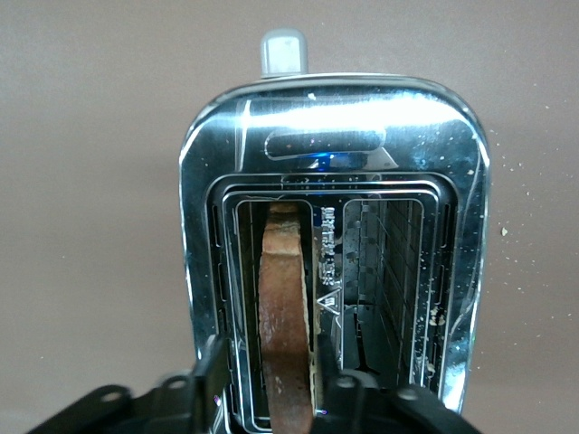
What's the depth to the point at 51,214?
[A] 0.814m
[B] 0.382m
B
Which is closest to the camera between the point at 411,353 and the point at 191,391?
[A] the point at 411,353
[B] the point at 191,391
B
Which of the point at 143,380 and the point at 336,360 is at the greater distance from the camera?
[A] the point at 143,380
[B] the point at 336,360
A
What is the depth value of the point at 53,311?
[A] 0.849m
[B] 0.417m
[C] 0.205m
B
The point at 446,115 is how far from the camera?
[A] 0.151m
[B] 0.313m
A
